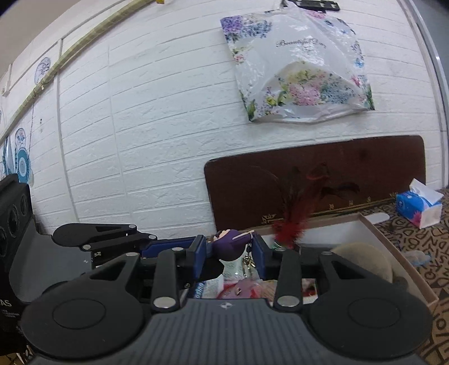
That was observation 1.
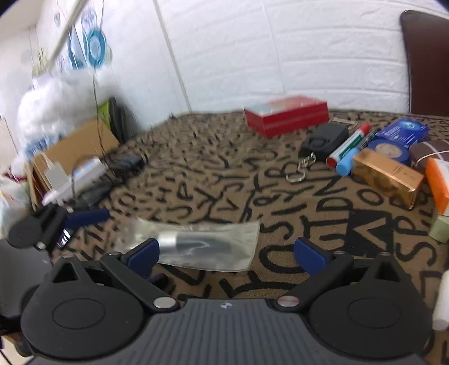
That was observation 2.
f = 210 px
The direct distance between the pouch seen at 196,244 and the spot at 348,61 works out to 43.1 cm.
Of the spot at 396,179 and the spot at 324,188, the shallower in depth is the spot at 396,179.
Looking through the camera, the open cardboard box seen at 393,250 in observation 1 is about 19.5 cm away.
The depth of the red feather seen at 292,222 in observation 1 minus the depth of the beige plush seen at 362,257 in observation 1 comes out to 14.0 cm.
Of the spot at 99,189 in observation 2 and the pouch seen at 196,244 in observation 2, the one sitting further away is the spot at 99,189 in observation 2.
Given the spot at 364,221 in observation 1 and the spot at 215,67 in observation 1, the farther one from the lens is the spot at 215,67 in observation 1.
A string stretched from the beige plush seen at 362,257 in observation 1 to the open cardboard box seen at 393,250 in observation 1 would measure 7.9 cm.
